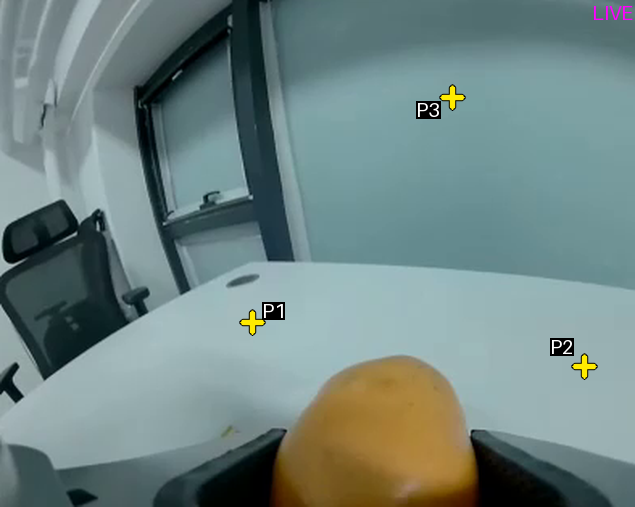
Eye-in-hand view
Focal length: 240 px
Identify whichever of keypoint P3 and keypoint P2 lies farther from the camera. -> Keypoint P3.
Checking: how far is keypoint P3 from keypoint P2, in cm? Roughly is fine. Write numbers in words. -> Seventy-eight centimetres.
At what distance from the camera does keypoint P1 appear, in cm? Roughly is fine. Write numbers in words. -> Thirty-three centimetres.
